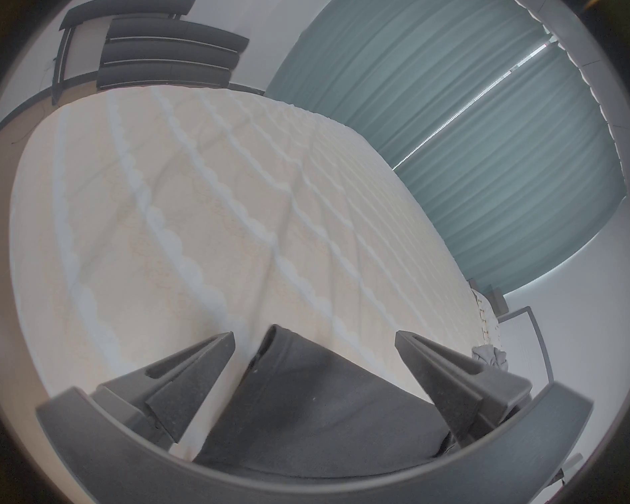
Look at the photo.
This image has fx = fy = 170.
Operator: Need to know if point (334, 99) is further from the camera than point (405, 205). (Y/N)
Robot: Y
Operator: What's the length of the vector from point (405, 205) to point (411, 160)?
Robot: Roughly 33.6 in
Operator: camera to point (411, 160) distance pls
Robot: Roughly 47.3 in
